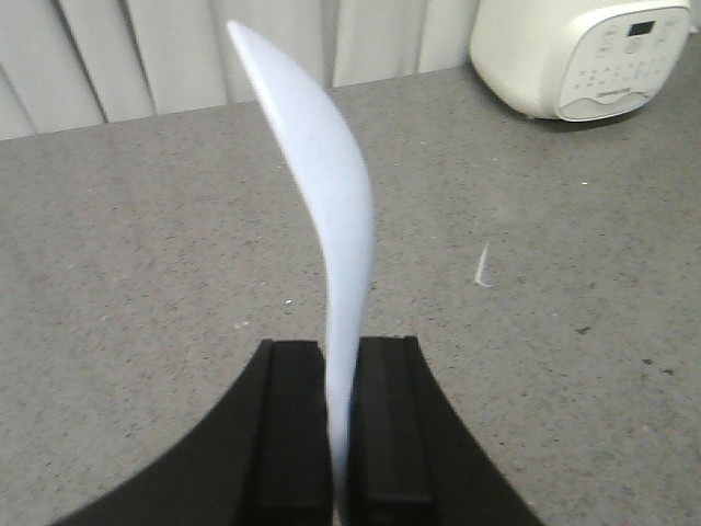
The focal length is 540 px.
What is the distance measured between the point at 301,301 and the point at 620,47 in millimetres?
433

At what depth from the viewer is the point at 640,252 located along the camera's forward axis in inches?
21.30

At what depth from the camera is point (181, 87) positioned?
2.239 feet

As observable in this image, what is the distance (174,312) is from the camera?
496mm

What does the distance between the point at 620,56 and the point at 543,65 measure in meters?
0.08

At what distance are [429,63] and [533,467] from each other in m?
0.55

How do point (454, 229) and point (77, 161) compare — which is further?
point (77, 161)

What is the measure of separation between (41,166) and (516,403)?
1.866ft

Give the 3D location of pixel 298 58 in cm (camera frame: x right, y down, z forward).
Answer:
(-5.3, -23.1, 69.3)

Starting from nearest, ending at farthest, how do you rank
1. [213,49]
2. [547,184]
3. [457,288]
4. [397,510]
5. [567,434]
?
[397,510], [567,434], [457,288], [547,184], [213,49]

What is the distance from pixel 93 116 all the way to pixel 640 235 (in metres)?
0.64

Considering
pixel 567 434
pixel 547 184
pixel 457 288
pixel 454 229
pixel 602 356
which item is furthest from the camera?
pixel 547 184

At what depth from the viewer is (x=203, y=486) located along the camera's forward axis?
0.218ft

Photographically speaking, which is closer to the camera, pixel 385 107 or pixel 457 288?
pixel 457 288

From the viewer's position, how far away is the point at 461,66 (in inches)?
30.35

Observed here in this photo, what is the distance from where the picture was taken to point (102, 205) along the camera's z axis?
591mm

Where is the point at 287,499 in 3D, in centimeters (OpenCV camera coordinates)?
(-0.7, 3.4, 7.2)

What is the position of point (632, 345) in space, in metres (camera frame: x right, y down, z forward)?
(0.250, 0.091, 0.470)

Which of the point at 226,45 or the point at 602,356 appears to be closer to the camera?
the point at 602,356

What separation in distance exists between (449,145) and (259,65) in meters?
0.58

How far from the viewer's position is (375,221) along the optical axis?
0.57 metres

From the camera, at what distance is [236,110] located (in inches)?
27.93

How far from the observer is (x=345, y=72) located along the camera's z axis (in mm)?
732
